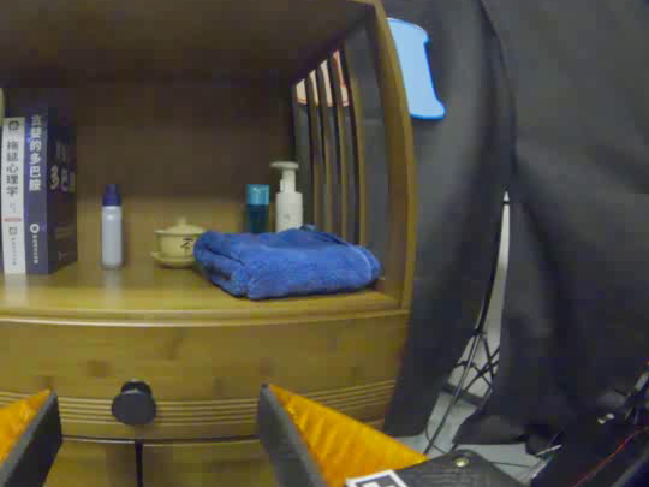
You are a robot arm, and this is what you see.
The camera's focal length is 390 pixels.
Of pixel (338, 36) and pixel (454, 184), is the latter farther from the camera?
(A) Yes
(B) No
(A) Yes
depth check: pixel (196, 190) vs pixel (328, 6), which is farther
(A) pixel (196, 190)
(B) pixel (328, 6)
(A) pixel (196, 190)
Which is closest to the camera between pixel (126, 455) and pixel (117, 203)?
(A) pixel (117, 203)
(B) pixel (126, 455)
(B) pixel (126, 455)
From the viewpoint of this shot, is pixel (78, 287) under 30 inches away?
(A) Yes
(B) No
(A) Yes
